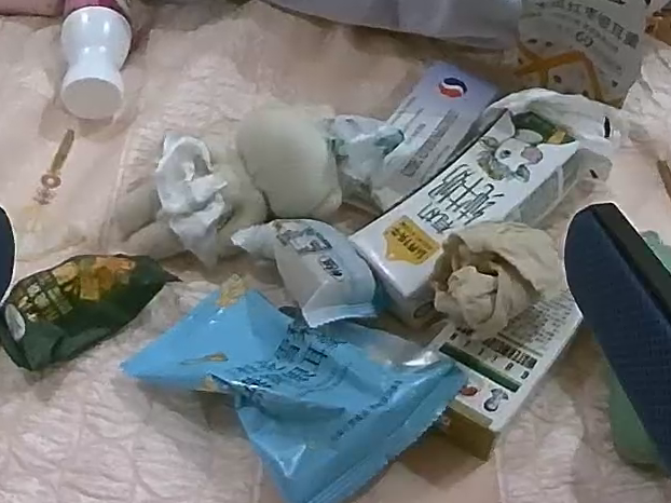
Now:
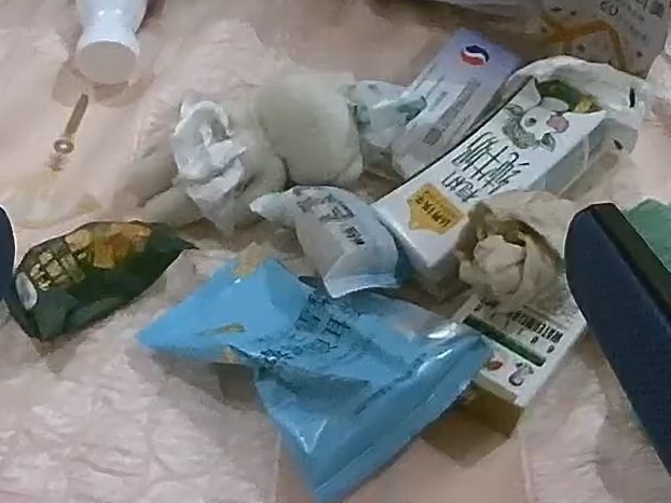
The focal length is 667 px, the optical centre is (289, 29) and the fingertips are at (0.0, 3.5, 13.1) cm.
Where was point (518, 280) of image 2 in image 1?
[490, 309]
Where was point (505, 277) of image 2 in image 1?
[477, 307]
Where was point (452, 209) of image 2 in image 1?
[428, 241]
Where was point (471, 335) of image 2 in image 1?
[446, 362]
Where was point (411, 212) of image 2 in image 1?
[388, 243]
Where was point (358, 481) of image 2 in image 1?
out of view
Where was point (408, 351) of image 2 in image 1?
[384, 378]
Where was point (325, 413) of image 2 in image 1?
[303, 439]
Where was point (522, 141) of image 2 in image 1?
[497, 173]
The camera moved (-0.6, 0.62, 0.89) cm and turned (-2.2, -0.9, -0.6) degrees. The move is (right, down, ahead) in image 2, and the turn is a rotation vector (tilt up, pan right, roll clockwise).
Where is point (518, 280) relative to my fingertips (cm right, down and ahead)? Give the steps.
In image 1: (490, 309)
Lens distortion: too large to triangulate
Depth ≈ 23.3 cm
Right of the camera ≈ 8.8 cm
Down from the camera ≈ 9.7 cm
From the fingertips = (right, down, depth) - fingertips = (8.8, 9.7, 23.3) - (0.0, 3.5, 13.1) = (8.8, 6.2, 10.2) cm
Would closing now pinch that exact spot? no
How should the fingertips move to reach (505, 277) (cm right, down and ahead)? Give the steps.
In image 1: (477, 307)
Lens distortion: too large to triangulate
Depth ≈ 23.3 cm
Right of the camera ≈ 8.3 cm
Down from the camera ≈ 9.5 cm
From the fingertips = (right, down, depth) - fingertips = (8.3, 9.5, 23.3) - (0.0, 3.5, 13.1) = (8.3, 6.0, 10.2) cm
Would closing now pinch that exact spot? no
